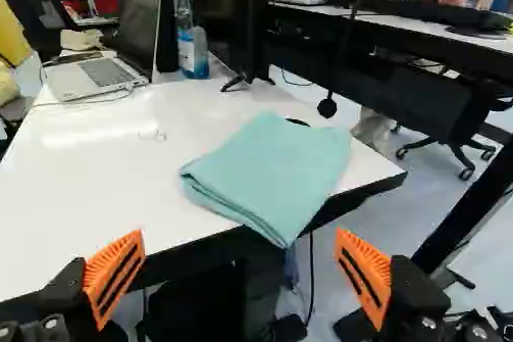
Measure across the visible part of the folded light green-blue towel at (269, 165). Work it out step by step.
Physical size ~ 18.4 cm
Endpoints: (224, 141), (328, 197)
Size in pixels = sqrt((328 - 224)**2 + (197 - 141)**2) = 118 px
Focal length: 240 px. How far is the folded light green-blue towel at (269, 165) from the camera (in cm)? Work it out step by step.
Depth = focal length * physical size / size in pixels = 240 * 18.4 / 118 = 37.4 cm
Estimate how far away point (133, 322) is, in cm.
94.7
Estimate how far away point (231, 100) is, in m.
0.59
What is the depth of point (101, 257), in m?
0.14
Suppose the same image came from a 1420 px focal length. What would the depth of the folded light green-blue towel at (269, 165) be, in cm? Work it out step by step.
Depth = focal length * physical size / size in pixels = 1420 * 18.4 / 118 = 221.4 cm
